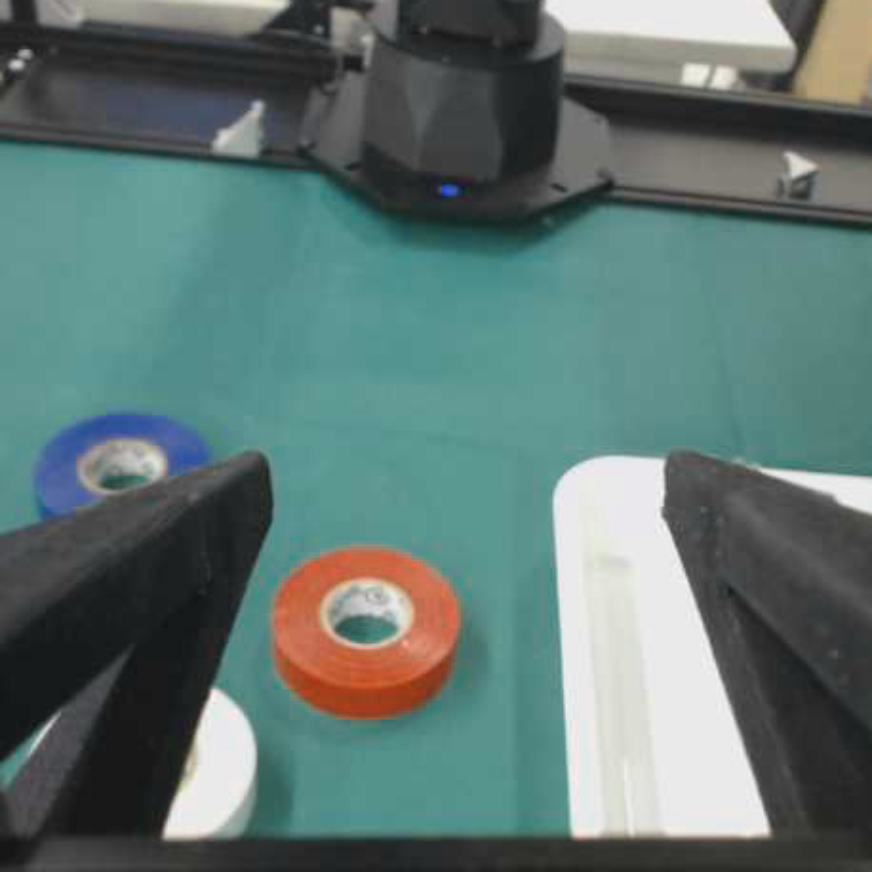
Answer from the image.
### Judging by the image, how wide do you think the red roll at 364,623 is?
A) 3.4 centimeters B) 6.9 centimeters
B

### Now find how far the red roll at 364,623 is from the blue tape roll at 118,452.
A) 13.5 centimeters B) 20.8 centimeters C) 8.7 centimeters D) 5.6 centimeters
A

